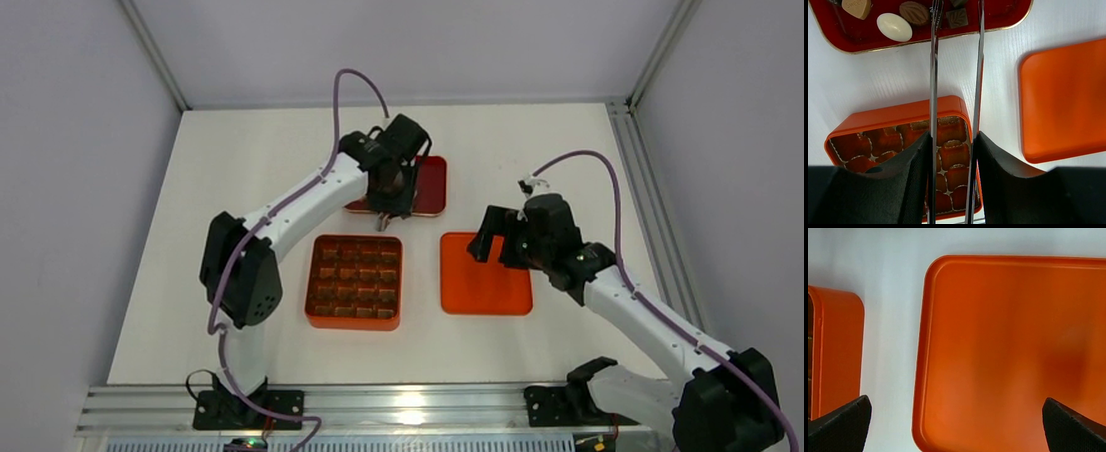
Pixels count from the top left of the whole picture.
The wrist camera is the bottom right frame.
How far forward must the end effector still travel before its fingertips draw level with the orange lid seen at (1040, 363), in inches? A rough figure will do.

3in

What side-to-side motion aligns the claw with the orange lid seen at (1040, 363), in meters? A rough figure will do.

right: 0.07m

